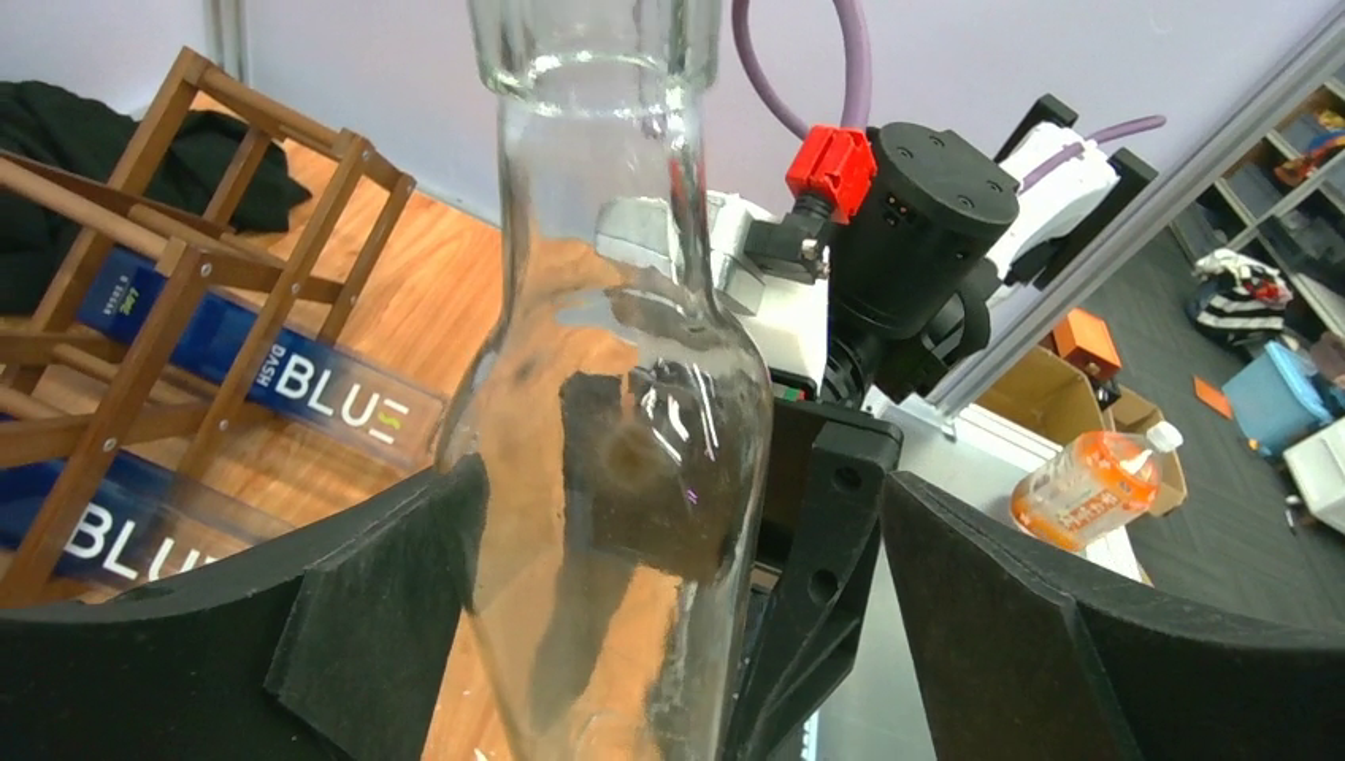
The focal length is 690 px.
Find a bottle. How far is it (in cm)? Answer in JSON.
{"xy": [1090, 490], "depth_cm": 75.8}
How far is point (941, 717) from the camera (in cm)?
10.9
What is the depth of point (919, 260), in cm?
23.4
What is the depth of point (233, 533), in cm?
40.3
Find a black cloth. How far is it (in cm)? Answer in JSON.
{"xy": [62, 130], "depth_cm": 55.9}
